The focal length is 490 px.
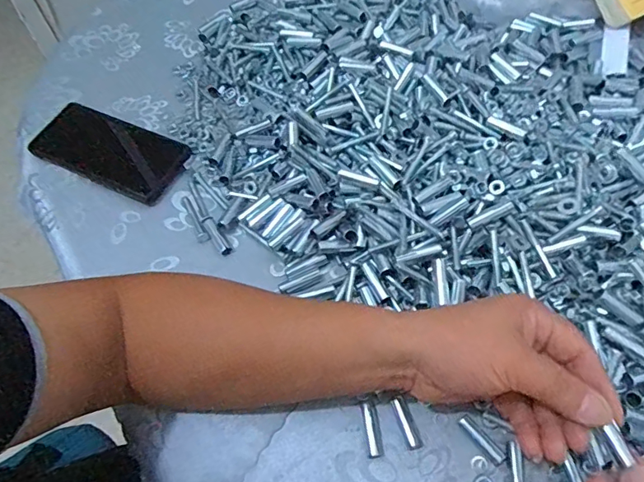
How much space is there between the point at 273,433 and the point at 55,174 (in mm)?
345

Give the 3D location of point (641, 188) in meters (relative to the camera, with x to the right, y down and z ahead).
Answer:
(0.282, -0.046, 0.434)

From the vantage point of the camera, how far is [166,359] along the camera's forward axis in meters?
0.323

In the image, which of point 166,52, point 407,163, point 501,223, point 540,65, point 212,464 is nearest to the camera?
point 212,464

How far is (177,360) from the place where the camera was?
324mm

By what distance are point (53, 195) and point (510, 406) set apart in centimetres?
45.7

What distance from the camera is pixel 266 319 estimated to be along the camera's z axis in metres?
0.339

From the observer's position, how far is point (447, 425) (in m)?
0.377

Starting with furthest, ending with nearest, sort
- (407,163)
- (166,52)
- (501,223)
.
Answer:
(166,52) > (407,163) > (501,223)

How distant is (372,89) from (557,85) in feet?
0.600

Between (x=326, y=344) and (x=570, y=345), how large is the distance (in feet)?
0.509

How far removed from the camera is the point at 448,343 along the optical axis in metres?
0.308

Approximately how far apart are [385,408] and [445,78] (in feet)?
1.108

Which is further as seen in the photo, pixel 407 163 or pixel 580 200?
pixel 407 163

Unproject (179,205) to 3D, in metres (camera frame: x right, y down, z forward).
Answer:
(-0.139, -0.035, 0.481)

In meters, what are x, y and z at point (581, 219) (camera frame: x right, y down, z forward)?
(0.212, -0.018, 0.401)

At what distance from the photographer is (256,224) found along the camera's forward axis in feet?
1.521

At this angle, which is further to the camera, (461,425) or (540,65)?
(540,65)

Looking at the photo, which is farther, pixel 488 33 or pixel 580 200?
pixel 488 33

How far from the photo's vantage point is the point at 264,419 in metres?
0.385

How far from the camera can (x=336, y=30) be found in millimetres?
562

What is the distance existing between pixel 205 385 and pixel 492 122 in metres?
0.351

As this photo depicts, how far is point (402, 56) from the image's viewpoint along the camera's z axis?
536mm
